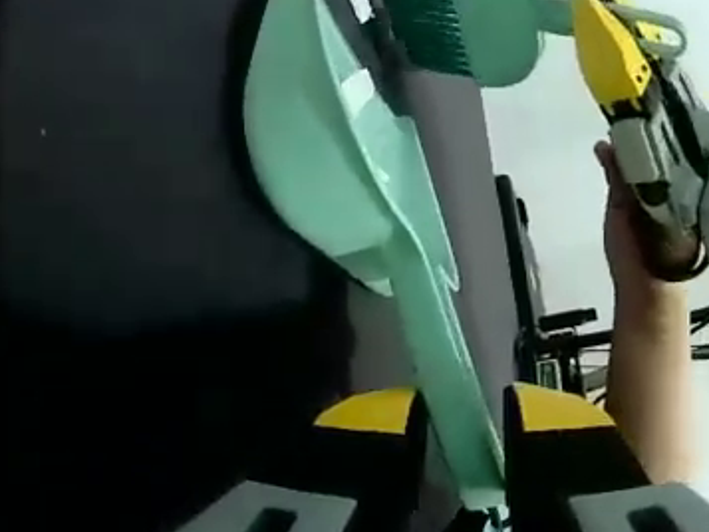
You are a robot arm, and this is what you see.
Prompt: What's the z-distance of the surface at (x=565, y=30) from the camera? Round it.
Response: The camera is 0.17 m from the surface at (x=565, y=30).

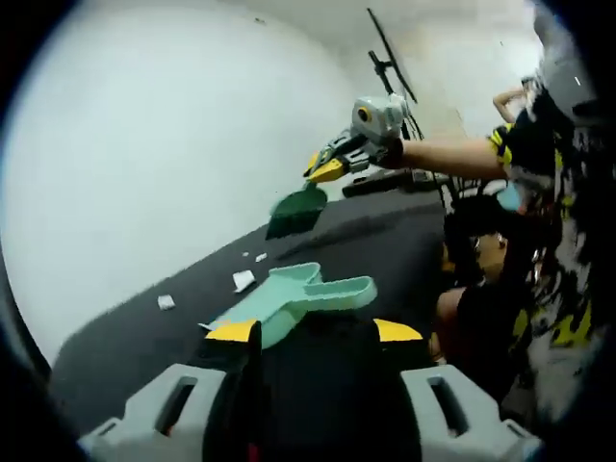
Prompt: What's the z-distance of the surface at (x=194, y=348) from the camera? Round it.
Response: The camera is 0.17 m from the surface at (x=194, y=348).

